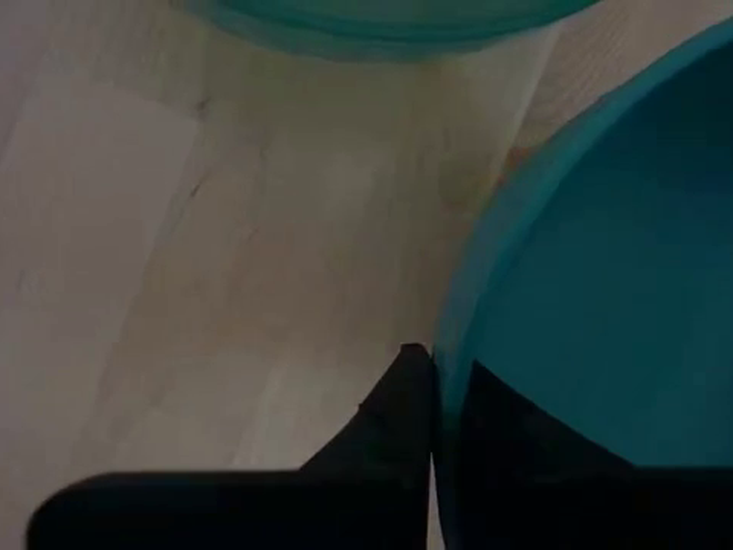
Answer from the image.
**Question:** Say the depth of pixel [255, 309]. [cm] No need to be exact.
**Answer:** Approx. 15 centimetres.

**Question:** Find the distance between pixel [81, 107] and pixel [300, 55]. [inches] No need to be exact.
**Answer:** Approx. 2 inches.

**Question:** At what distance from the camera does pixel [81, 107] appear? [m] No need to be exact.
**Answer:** Approx. 0.13 metres.

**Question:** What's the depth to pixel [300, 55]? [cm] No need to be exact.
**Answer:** Approx. 14 centimetres.

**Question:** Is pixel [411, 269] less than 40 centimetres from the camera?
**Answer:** Yes.

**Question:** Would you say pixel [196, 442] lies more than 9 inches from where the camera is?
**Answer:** No.

